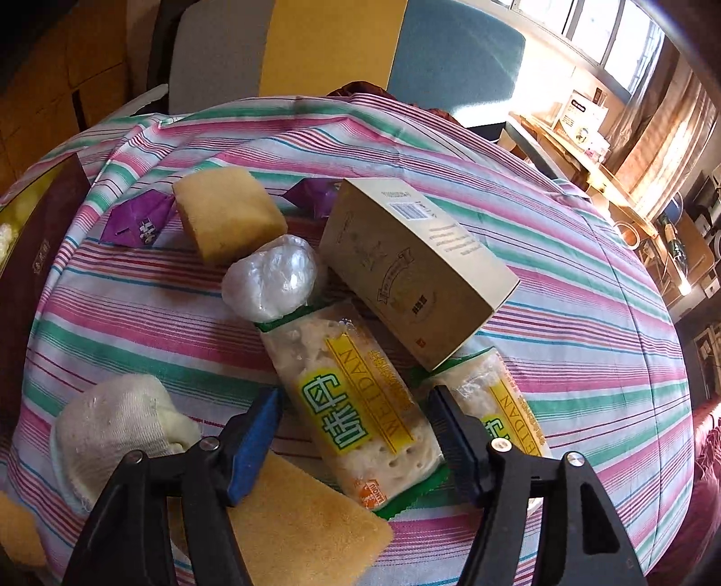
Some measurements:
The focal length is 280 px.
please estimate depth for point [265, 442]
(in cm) 9.2 cm
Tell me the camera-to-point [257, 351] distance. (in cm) 13.6 cm
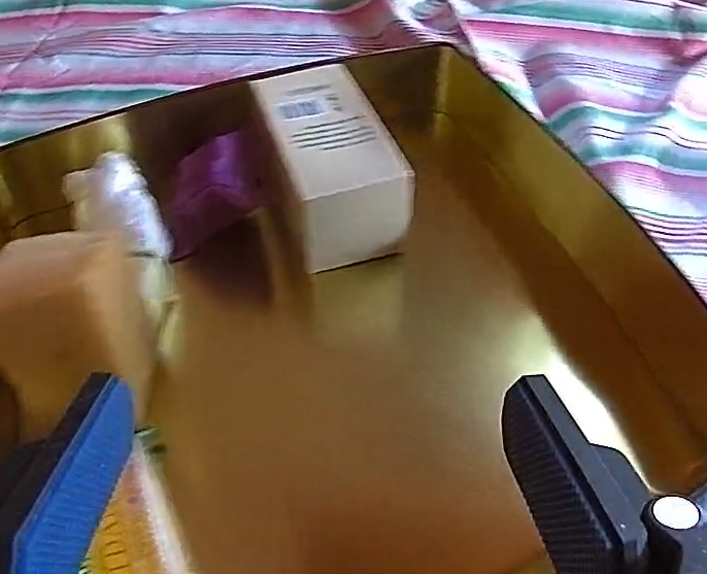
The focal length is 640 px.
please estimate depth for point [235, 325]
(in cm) 28.4 cm
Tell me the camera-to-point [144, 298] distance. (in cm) 25.0 cm
